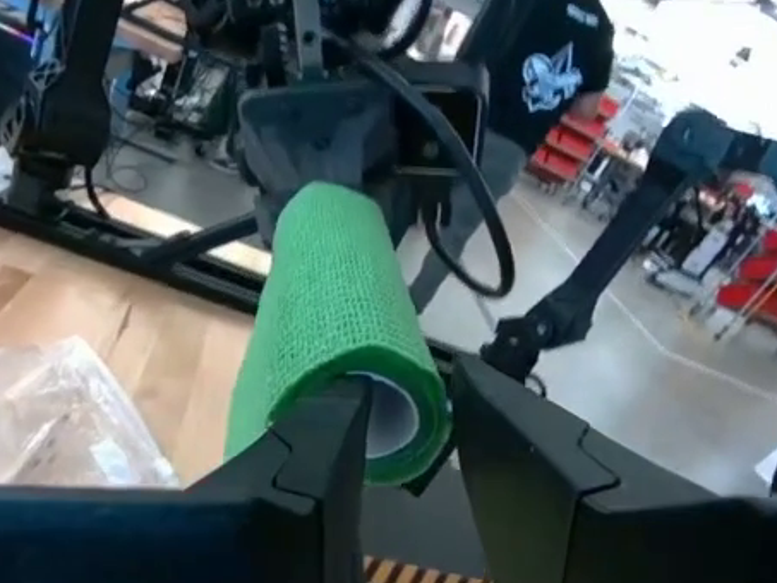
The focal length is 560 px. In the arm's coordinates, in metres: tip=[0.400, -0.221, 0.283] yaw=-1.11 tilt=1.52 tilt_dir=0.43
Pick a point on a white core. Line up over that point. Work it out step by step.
White core: at (393, 419)
Where the gripper would land: (401, 385)
Error right in the picture ≈ 0.001 m
Error up in the picture ≈ -0.002 m
Picture right, in the arm's axes = (cos(yaw), sin(yaw)) = (cos(-1.11), sin(-1.11)) = (0.445, -0.896)
Picture up, in the arm's axes = (-sin(yaw), cos(yaw)) = (0.896, 0.445)
Move = error right × picture right + error up × picture up = 0.001 × (0.445, -0.896) + (-0.002) × (0.896, 0.445) = (-0.001, -0.002) m
Target = tip + move = (0.400, -0.221) + (-0.001, -0.002) = (0.399, -0.223) m
Distance to move = √((-0.001)² + (-0.002)²) = 0.002 m
Lined up to begin with (within 0.02 m)? 0.002 < 0.02, so yes
